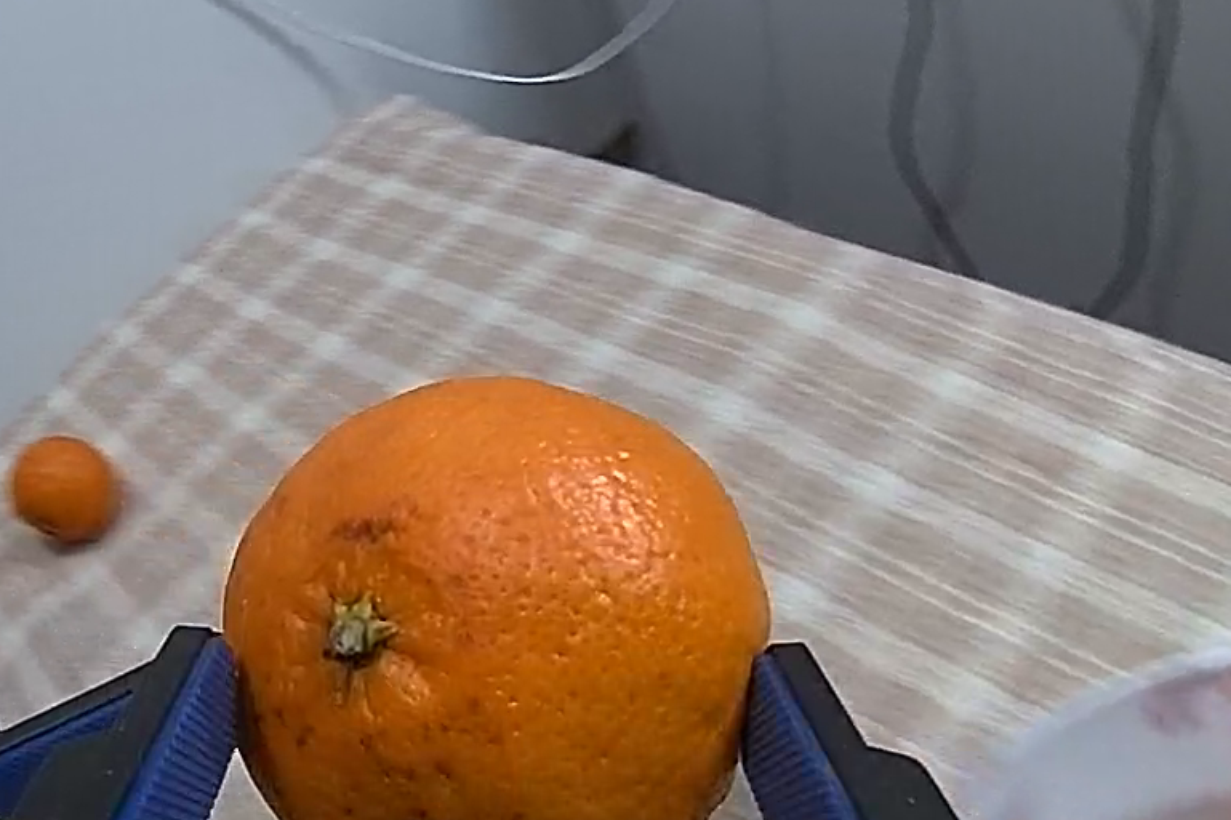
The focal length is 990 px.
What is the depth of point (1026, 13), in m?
0.360
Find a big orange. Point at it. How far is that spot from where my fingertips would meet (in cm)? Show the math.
Where the fingertips would meet: at (488, 676), depth ≈ 12.9 cm
Big orange: at (490, 610), depth ≈ 10.3 cm
Ahead = object depth - fingertip depth = 10.3 - 12.9 = -2.6 cm
Right of the fingertips ≈ 0.0 cm
Down from the fingertips ≈ -1.5 cm
Straight-line distance = √(ahead² + right² + down²) = √((-2.6)² + 0.0² + (-1.5)²) = 3.0 cm
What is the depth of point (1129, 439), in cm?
21.1
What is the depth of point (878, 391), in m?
0.252
